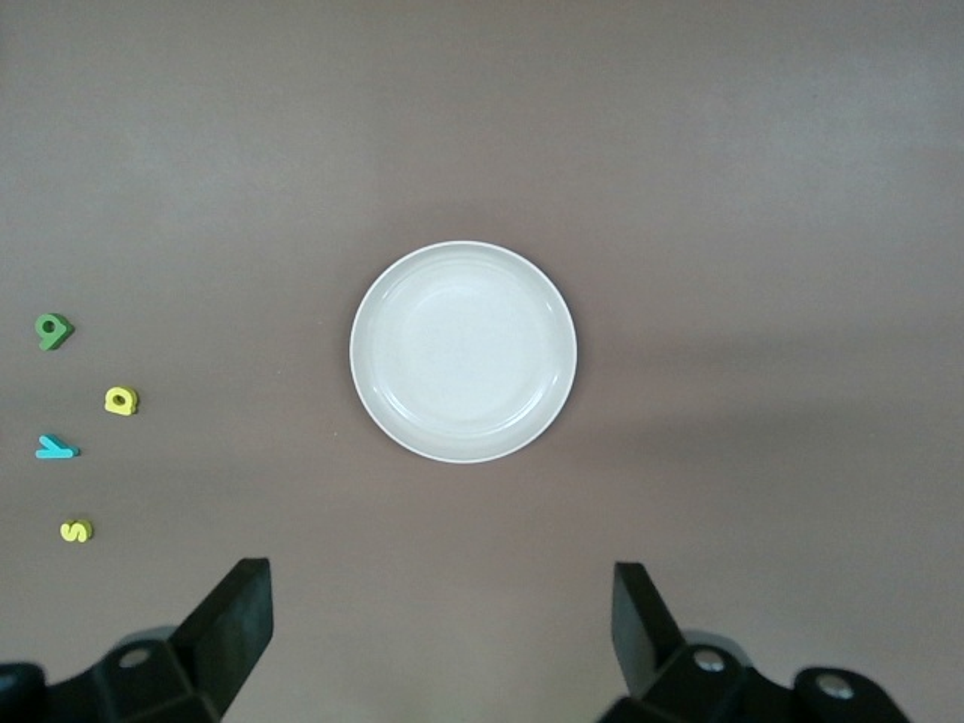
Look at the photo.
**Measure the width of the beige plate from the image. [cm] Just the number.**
20

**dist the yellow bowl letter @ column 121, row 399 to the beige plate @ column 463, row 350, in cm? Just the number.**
32

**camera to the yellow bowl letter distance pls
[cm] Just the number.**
54

